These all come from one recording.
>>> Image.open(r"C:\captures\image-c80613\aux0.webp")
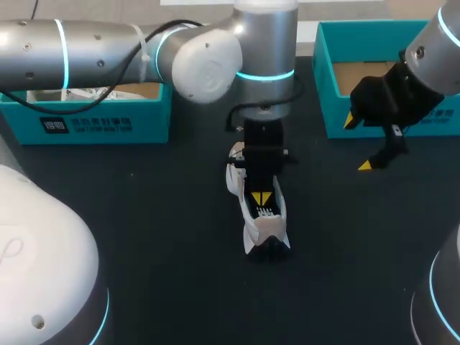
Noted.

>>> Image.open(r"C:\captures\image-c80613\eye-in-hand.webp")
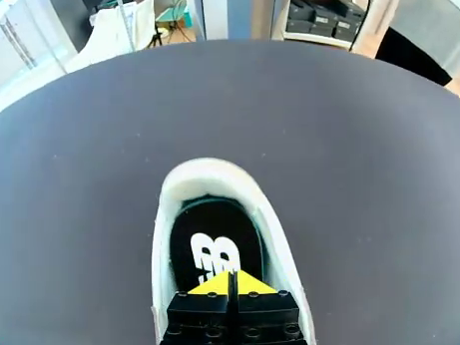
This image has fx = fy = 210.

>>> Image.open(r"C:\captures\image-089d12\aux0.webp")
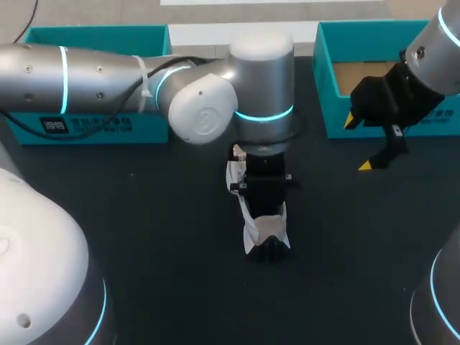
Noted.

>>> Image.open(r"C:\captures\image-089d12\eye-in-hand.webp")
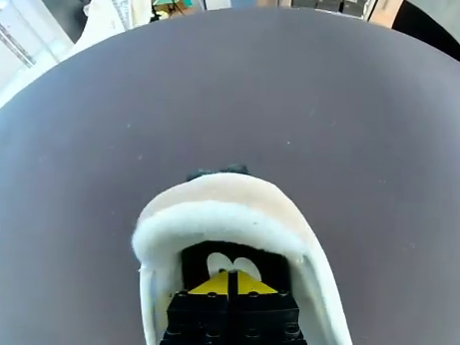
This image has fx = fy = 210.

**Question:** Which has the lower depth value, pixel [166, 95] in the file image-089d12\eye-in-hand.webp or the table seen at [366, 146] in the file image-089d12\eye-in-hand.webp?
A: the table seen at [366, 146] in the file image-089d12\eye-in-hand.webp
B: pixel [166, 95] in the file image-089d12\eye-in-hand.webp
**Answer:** A

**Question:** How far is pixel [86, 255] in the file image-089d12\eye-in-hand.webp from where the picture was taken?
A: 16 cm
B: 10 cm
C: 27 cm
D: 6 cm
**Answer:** A

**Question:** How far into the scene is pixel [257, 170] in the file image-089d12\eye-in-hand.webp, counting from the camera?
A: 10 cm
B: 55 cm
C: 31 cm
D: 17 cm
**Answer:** D

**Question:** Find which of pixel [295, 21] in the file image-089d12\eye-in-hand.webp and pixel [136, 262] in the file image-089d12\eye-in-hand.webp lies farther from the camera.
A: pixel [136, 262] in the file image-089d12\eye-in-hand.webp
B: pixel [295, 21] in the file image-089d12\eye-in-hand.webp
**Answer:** B

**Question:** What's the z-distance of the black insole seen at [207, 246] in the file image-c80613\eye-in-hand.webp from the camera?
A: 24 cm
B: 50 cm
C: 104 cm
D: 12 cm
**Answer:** D

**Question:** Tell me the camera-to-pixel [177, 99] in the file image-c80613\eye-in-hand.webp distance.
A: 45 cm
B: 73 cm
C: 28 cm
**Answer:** C

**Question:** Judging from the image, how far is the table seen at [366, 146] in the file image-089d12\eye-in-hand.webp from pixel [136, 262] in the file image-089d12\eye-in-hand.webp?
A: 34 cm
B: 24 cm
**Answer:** B

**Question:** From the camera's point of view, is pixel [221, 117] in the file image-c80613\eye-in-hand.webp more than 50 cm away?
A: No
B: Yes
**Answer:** A

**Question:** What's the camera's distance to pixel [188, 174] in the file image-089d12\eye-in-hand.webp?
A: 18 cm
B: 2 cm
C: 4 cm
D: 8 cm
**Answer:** A

